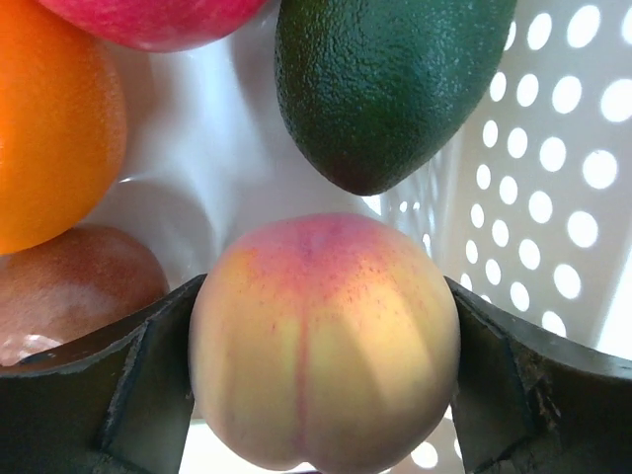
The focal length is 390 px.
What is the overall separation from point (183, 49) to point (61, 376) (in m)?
0.08

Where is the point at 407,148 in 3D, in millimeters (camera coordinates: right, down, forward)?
(21, -22, 95)

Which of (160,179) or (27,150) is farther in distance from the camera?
(160,179)

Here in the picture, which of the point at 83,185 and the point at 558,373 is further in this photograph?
the point at 83,185

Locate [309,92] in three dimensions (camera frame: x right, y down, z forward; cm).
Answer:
(-0.3, -3.3, 8.8)

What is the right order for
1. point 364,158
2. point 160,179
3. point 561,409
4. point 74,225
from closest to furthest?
point 561,409 < point 364,158 < point 74,225 < point 160,179

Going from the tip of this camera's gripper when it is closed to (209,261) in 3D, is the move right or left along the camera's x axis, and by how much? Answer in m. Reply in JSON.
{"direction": "left", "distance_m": 0.047}

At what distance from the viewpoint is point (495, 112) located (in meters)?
0.12

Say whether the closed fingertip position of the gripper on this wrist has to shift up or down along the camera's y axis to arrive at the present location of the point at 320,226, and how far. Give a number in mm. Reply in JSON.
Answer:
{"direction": "up", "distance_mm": 22}

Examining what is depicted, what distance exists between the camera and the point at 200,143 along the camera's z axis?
0.14m

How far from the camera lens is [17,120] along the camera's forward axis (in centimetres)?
8.0

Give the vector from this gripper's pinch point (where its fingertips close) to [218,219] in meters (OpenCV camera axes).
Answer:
(-0.041, -0.026, 0.001)

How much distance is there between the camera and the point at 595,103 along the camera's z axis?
85 mm

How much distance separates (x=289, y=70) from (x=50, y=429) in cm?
8.3

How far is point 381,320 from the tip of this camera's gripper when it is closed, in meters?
0.06

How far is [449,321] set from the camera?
0.333ft

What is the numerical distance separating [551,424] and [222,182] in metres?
0.12

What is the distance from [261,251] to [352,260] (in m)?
0.02

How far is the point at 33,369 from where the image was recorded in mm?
64

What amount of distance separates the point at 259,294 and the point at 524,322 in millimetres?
68

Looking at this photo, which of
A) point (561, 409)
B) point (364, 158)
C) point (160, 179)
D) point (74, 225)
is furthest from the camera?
point (160, 179)

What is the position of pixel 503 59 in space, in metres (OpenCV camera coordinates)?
(0.053, -0.052, 0.111)

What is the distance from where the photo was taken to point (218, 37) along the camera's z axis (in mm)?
93

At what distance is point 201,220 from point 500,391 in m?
0.12

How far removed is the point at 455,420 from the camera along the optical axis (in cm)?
12.1

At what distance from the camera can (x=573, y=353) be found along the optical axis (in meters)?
0.08
